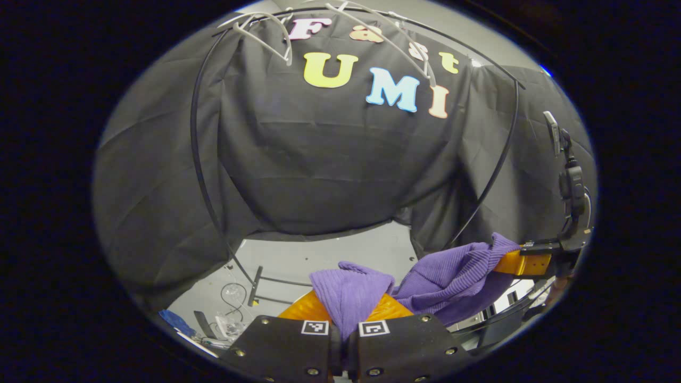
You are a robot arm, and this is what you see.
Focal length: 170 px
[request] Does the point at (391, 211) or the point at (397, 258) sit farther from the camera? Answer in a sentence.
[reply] Measured from the camera, the farther of the point at (391, 211) and the point at (397, 258) is the point at (391, 211).
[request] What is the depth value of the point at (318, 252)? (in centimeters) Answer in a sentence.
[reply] From the lens, the point at (318, 252) is about 105.7 centimetres away.
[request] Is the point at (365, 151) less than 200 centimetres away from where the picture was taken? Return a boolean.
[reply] true
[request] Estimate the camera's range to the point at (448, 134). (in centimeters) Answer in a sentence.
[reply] The picture puts the point at (448, 134) at a depth of 101.7 centimetres.
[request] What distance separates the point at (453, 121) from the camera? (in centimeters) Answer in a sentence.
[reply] The picture puts the point at (453, 121) at a depth of 96.1 centimetres.
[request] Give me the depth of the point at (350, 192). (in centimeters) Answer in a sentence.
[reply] By my estimate, the point at (350, 192) is 110.7 centimetres from the camera.
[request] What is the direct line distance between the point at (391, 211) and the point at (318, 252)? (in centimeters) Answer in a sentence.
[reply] The estimated distance from the point at (318, 252) to the point at (391, 211) is 66.1 centimetres.
